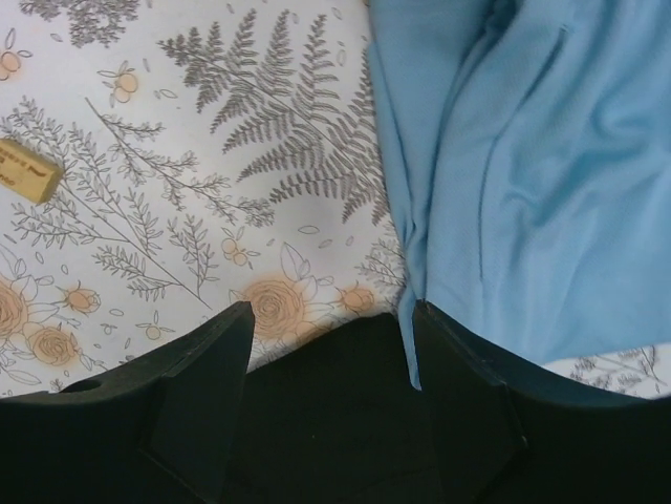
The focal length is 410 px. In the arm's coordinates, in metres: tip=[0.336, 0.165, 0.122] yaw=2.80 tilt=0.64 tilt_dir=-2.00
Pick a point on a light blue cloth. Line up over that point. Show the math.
Light blue cloth: pixel (525, 109)
Spot straight below the gripper: (322, 247)
Gap right in the image ≈ 0.103 m
Gap up in the image ≈ 0.078 m
Image right, in the arm's axes = (cos(yaw), sin(yaw)) = (cos(2.80), sin(2.80)) = (-0.942, 0.335)
Image up, in the arm's axes = (-sin(yaw), cos(yaw)) = (-0.335, -0.942)
Move = gap right × image right + gap up × image up = 0.103 × (-0.942, 0.335) + 0.078 × (-0.335, -0.942) = (-0.123, -0.039) m
New position = tip + move = (0.336, 0.165) + (-0.123, -0.039) = (0.213, 0.126) m
Length of the move = √((-0.123)² + (-0.039)²) = 0.129 m
Lined up already (within 0.02 m)? 0.129 ≥ 0.02, so no
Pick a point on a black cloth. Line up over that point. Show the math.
Black cloth: pixel (333, 425)
Spot straight below the gripper: (322, 247)
Gap right in the image ≈ 0.007 m
Gap up in the image ≈ -0.118 m
Image right, in the arm's axes = (cos(yaw), sin(yaw)) = (cos(2.80), sin(2.80)) = (-0.942, 0.335)
Image up, in the arm's axes = (-sin(yaw), cos(yaw)) = (-0.335, -0.942)
Move = gap right × image right + gap up × image up = 0.007 × (-0.942, 0.335) + (-0.118) × (-0.335, -0.942) = (0.033, 0.114) m
New position = tip + move = (0.336, 0.165) + (0.033, 0.114) = (0.369, 0.279) m
Length of the move = √(0.033² + 0.114²) = 0.119 m
Lined up already (within 0.02 m)? 0.119 ≥ 0.02, so no
